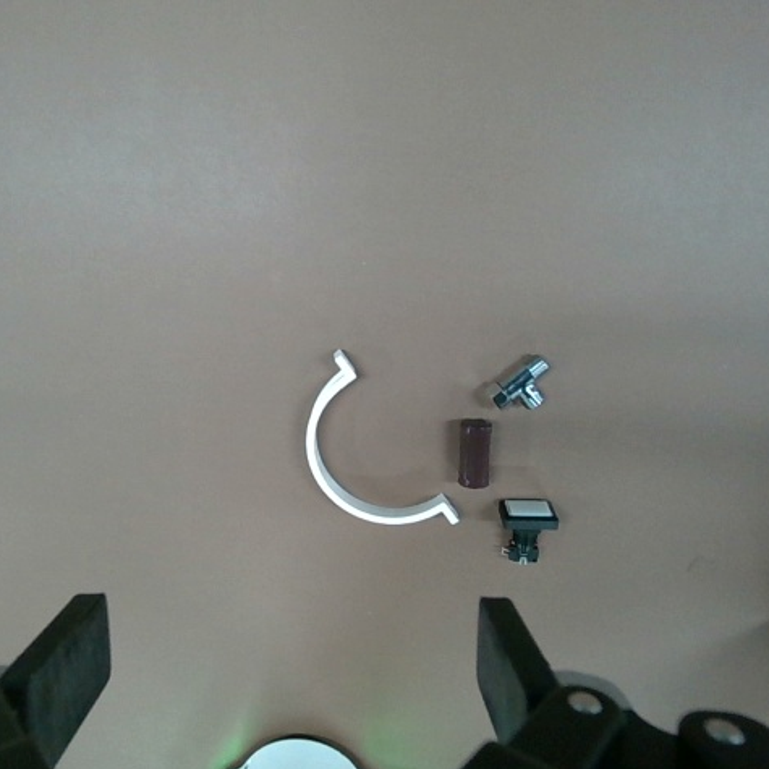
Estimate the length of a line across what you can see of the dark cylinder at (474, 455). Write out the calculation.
Real span ≈ 6.5 cm
Edges: (473, 488), (476, 420)
Span in pixels = √((476 − 473)² + (488 − 420)²) = 68 px
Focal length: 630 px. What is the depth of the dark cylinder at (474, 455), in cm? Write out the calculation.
Depth = focal length × real span / span in pixels = 630 × 6.5 / 68 = 60.2 cm
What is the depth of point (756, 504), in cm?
60.0
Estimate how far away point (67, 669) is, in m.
0.128
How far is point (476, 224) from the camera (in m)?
0.556
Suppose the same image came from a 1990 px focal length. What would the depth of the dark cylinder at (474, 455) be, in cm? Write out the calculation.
Depth = focal length × real span / span in pixels = 1990 × 6.5 / 68 = 190.2 cm
